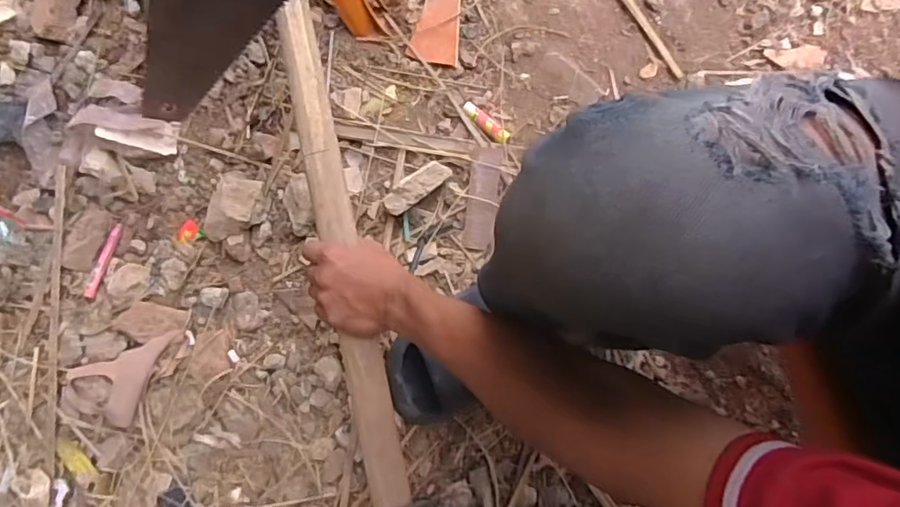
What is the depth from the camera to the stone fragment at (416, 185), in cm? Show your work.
Edges: (386, 213), (444, 164)
Real size parallel to the image plane ≈ 9.9 cm
Apparent size = sqrt((444 - 386)^2 + (213 - 164)^2) = 76 px
Focal length ≈ 590 px
Depth = focal length * real size / apparent size = 590 * 9.9 / 76 = 76.9 cm
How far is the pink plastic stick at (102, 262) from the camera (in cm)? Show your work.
Edges: (119, 223), (86, 300)
Real size parallel to the image plane ≈ 11.0 cm
Apparent size = sqrt((119 - 86)^2 + (300 - 223)^2) = 84 px
Depth = focal length * real size / apparent size = 590 * 11.0 / 84 = 77.3 cm
